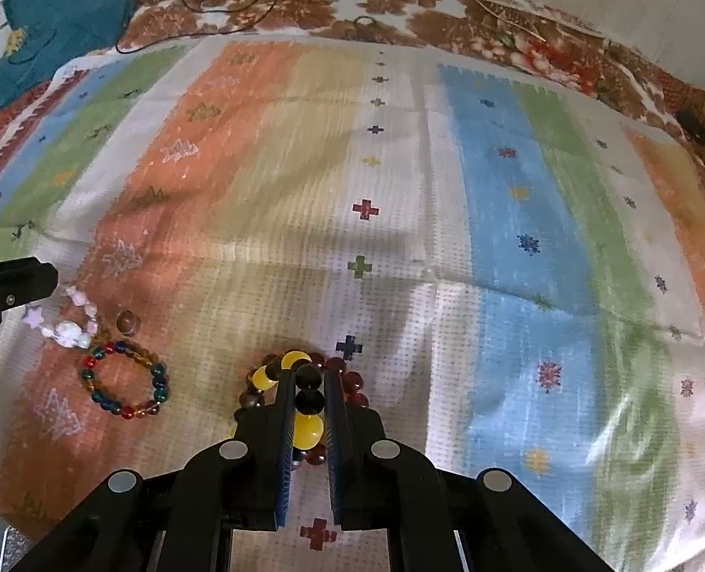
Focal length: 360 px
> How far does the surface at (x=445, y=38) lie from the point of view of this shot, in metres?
0.503 metres
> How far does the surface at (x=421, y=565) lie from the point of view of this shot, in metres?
0.044 metres
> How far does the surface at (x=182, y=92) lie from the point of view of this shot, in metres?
0.367 metres
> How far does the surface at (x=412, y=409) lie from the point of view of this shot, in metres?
0.203 metres
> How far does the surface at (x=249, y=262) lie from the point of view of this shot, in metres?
0.250 metres
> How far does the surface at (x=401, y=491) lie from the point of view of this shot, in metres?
0.062 metres
